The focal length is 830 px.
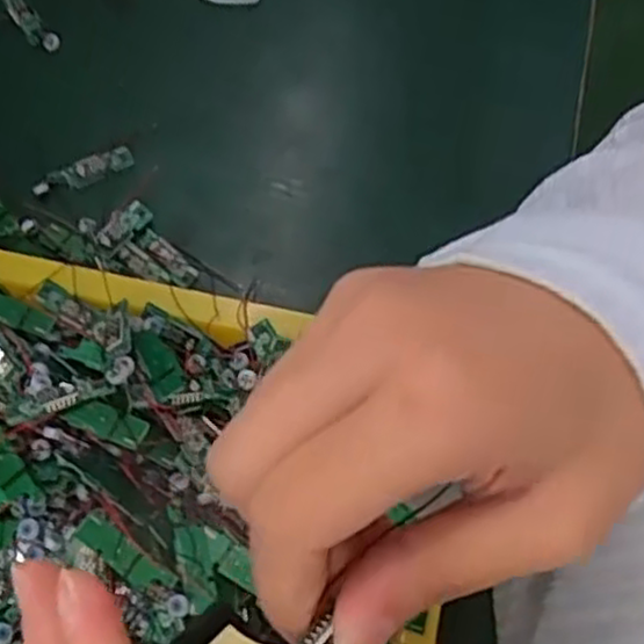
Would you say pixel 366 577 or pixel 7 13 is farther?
pixel 7 13

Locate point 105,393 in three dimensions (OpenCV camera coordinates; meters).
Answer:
(-0.083, 0.027, 0.310)

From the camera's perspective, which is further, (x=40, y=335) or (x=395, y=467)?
(x=40, y=335)

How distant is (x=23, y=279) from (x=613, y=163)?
24.0cm

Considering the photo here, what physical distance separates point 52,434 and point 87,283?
0.252 feet

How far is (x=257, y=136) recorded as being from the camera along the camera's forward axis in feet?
1.429

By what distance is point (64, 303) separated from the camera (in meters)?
0.354

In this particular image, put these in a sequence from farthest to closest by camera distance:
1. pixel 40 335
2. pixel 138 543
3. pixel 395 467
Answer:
1. pixel 40 335
2. pixel 138 543
3. pixel 395 467

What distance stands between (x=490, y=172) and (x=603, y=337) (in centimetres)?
30.7

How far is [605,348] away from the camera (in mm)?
167

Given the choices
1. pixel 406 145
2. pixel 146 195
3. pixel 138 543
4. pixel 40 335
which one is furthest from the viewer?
pixel 406 145

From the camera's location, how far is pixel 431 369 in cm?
15.1

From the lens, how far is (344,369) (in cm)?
15.6

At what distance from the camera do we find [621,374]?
0.167 metres

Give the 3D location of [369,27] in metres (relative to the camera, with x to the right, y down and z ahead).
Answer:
(0.024, -0.157, 0.461)

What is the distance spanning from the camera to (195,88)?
0.437m

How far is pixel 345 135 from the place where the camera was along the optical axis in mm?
444

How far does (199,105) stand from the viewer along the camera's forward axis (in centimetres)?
43.5

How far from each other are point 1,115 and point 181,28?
0.353 ft

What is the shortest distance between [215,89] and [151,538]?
0.795 feet

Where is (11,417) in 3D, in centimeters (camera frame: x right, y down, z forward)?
(-11.9, 3.6, 30.6)

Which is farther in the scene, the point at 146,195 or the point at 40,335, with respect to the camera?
the point at 146,195

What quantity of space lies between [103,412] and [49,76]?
0.215 meters
